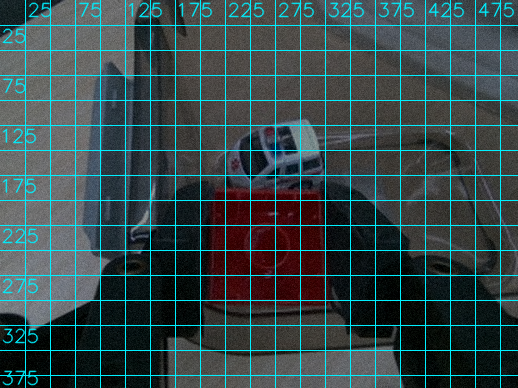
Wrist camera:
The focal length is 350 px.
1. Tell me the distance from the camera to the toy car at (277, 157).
21.8 centimetres.
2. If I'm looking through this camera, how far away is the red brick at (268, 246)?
10.2 centimetres.
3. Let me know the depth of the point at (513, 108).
28.4 centimetres.
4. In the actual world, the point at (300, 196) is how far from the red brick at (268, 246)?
2.0 centimetres.
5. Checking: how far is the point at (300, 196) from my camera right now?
11.0 centimetres.
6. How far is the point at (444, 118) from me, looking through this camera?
28.8 centimetres.
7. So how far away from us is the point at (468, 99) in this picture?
29.5 centimetres.
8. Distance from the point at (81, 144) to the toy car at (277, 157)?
15.8 centimetres.
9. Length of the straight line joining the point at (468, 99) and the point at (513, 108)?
3.2 centimetres.
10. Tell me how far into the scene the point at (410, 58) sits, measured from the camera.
30.3 centimetres.
